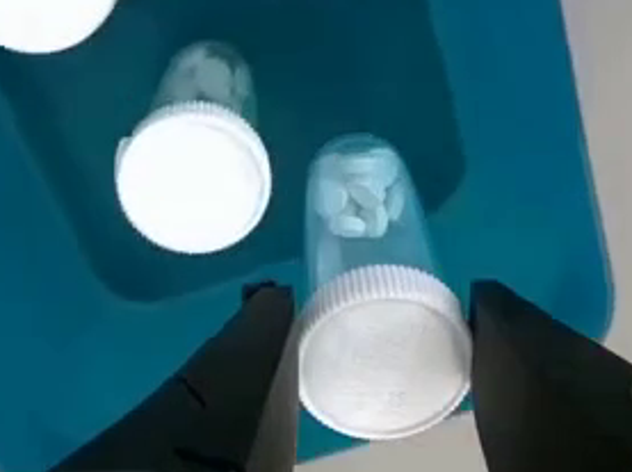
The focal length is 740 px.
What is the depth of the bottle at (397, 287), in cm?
10.0
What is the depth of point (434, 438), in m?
0.23
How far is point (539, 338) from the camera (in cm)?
8.4
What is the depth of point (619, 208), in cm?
20.9
